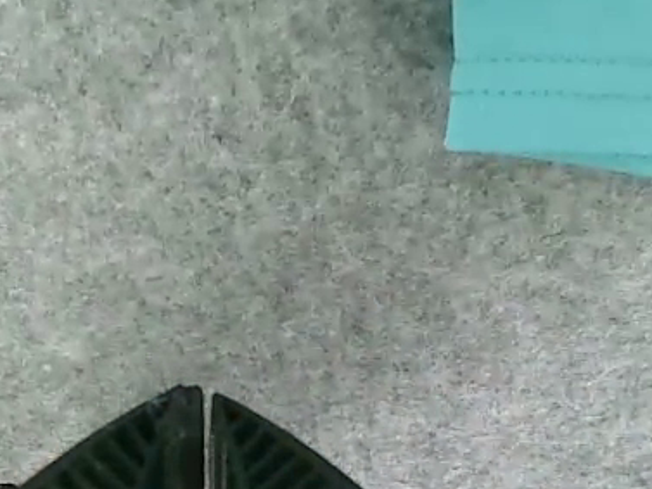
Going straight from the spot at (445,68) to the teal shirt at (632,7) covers 41 millimeters.
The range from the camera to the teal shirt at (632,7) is 148 millimeters.
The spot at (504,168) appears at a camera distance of 190 millimeters.
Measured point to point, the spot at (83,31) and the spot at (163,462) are 104 millimeters apart.
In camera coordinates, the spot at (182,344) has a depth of 214 millimeters.
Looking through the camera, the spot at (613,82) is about 152 millimeters away.
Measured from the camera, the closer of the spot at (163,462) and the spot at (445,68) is the spot at (163,462).
